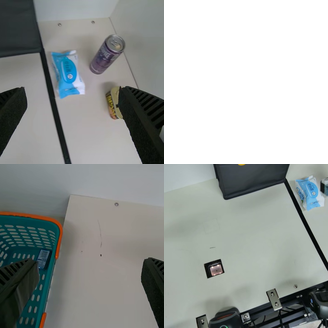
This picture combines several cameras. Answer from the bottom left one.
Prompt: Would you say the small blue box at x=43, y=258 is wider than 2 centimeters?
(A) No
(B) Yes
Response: (B)

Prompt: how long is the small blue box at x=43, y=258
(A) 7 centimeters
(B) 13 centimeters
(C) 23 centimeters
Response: (A)

